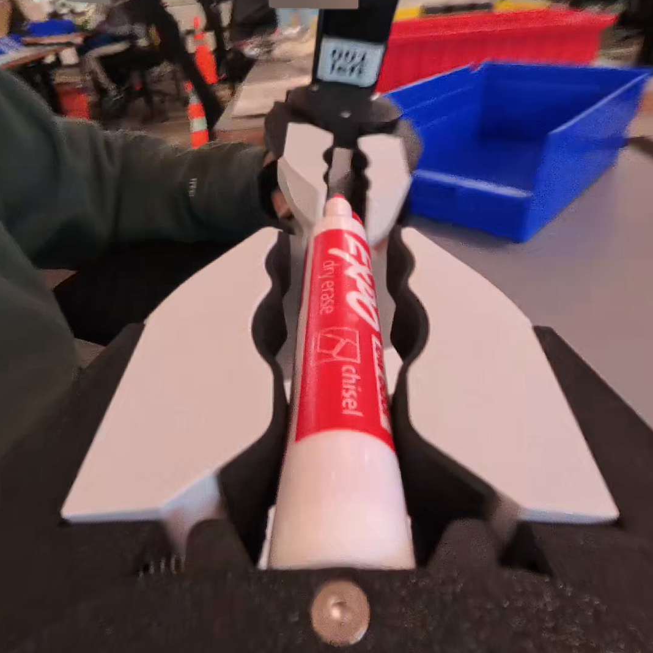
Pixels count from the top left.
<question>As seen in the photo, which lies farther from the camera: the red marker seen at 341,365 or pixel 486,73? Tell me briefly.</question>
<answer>Pixel 486,73 is deeper.</answer>
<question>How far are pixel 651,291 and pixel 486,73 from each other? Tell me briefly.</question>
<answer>Approximately 41.0 centimeters.</answer>
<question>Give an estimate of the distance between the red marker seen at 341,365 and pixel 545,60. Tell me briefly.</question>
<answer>Just about 88.0 centimeters.</answer>
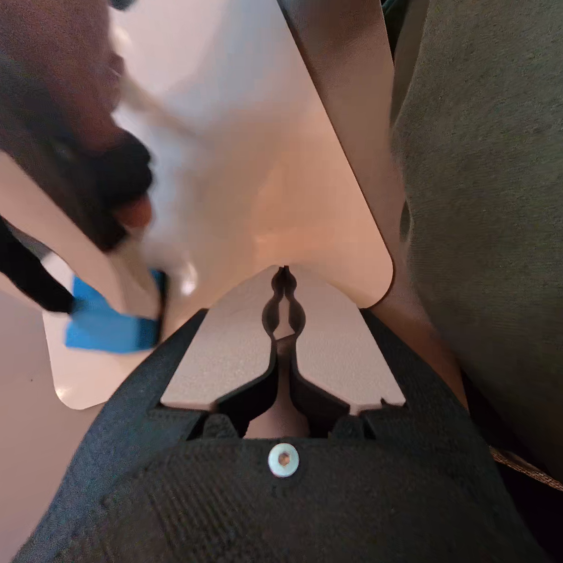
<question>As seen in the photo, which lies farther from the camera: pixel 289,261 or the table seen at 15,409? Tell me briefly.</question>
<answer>The table seen at 15,409 is deeper.</answer>
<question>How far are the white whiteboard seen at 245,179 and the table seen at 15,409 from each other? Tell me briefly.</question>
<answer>Approximately 22.7 centimeters.</answer>
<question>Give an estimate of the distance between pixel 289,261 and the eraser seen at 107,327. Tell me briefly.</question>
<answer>Just about 11.3 centimeters.</answer>
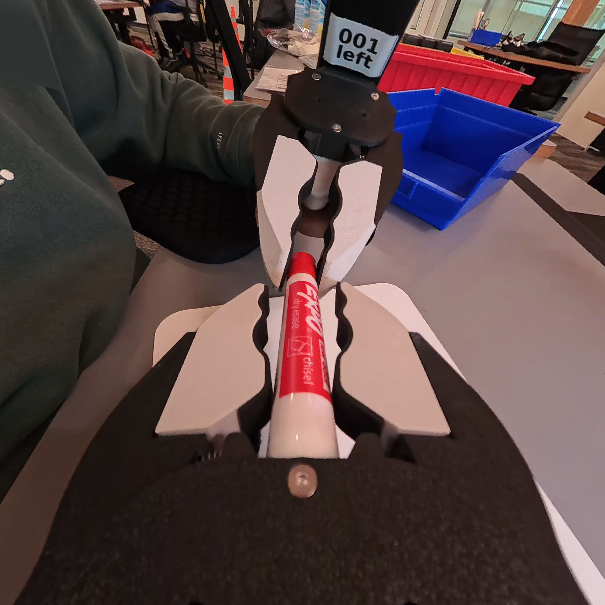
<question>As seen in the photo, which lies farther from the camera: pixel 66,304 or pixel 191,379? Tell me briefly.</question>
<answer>Pixel 66,304 is deeper.</answer>
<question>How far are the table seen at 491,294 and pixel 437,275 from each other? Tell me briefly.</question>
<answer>Approximately 5.9 centimeters.</answer>
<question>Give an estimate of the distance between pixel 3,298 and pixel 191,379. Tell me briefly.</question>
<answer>Just about 14.9 centimeters.</answer>
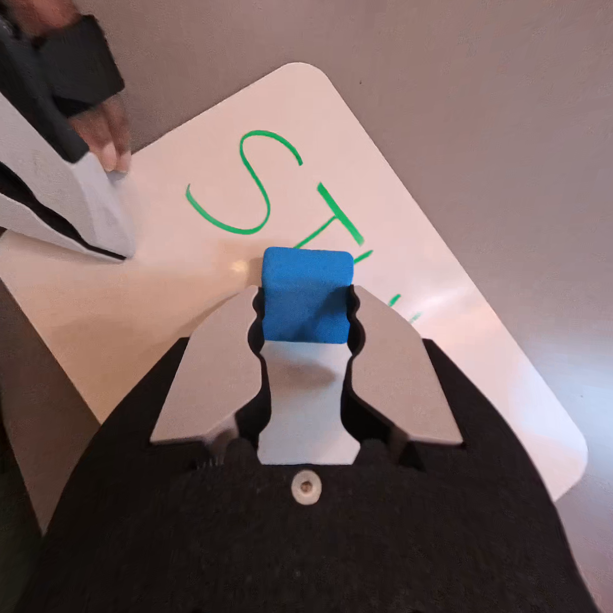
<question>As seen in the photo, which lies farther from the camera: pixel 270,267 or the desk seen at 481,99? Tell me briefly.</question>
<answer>The desk seen at 481,99 is deeper.</answer>
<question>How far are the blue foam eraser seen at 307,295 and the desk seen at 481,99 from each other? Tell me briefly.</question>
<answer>Approximately 18.7 centimeters.</answer>
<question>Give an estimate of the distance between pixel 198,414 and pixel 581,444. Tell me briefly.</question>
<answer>Just about 23.1 centimeters.</answer>
